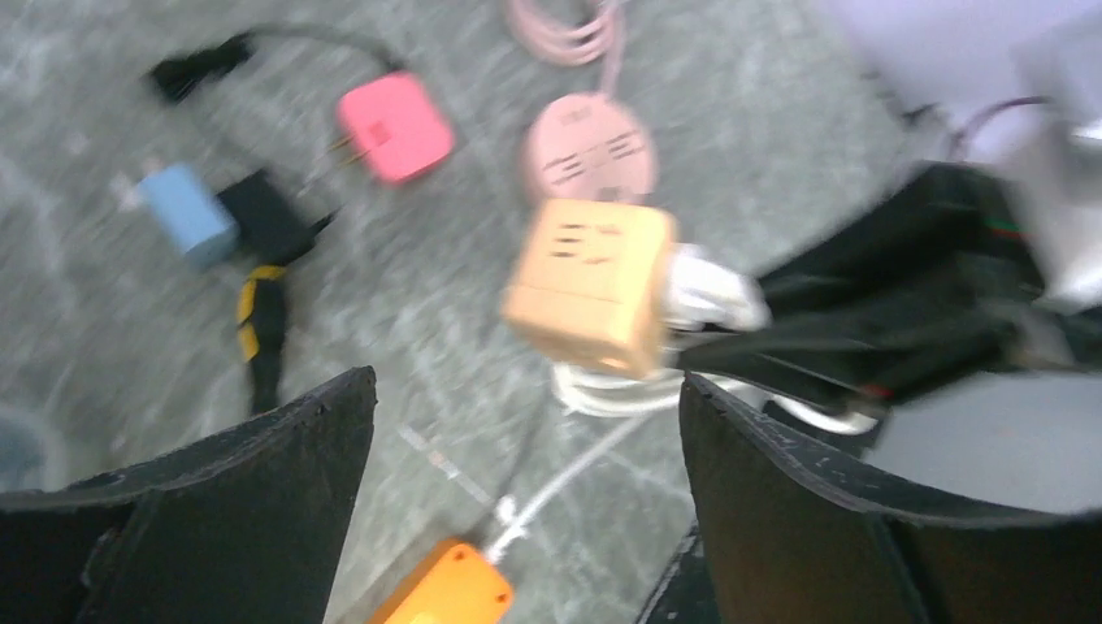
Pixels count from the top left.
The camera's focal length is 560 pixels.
1. For this image, determine the depth of the pink adapter at (394, 126). No need to be exact. Answer in a sentence.
It's roughly 37 cm from the lens.
2. Determine the physical width of the pink adapter at (394, 126). No need to be exact. Tell me briefly.
Best guess: 6 cm.
